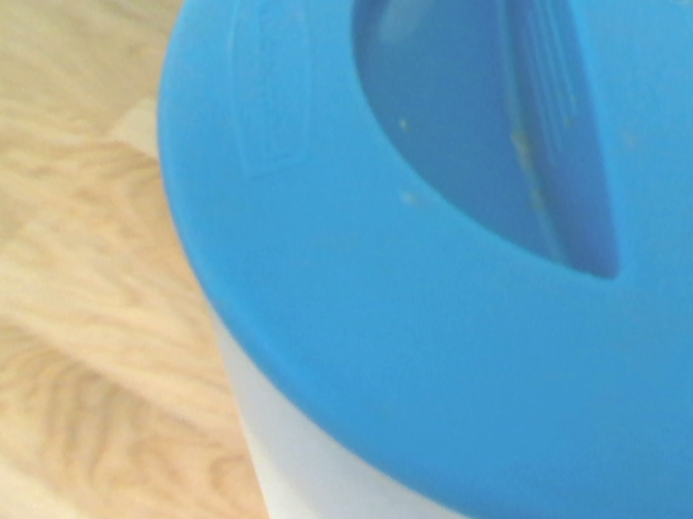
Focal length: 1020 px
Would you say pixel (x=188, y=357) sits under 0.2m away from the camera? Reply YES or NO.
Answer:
NO
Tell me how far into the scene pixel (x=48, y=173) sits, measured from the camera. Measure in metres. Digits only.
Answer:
0.488
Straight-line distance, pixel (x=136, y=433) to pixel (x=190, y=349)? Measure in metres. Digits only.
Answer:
0.041
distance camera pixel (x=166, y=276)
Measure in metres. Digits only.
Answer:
0.459
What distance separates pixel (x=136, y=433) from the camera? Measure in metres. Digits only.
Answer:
0.424
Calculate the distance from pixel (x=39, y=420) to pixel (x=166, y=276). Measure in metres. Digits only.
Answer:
0.079
